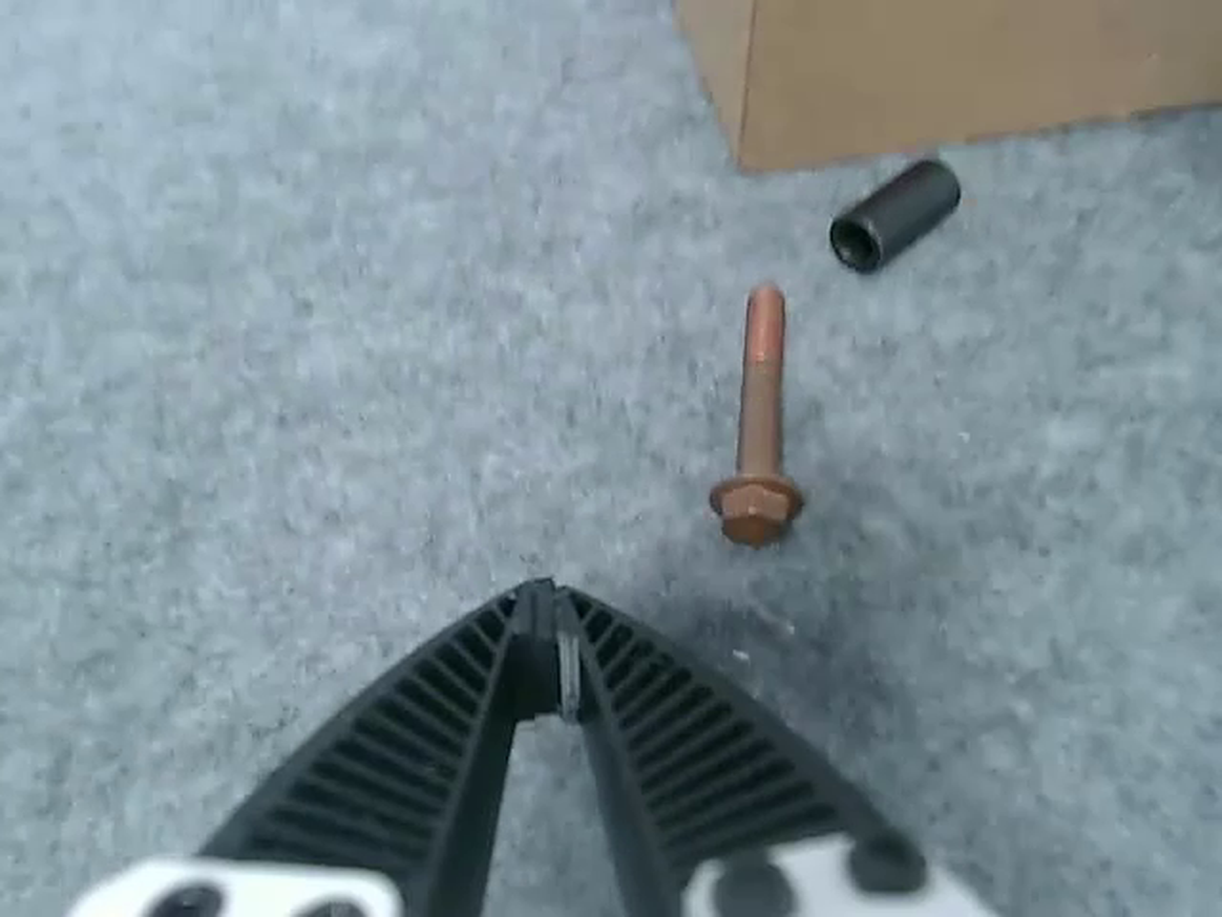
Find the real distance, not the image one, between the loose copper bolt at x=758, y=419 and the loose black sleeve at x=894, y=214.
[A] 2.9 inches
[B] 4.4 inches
A
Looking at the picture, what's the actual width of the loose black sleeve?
0.7 inches
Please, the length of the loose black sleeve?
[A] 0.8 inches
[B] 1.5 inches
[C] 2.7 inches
B
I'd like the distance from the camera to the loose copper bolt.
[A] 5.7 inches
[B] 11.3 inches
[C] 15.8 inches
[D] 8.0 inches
D
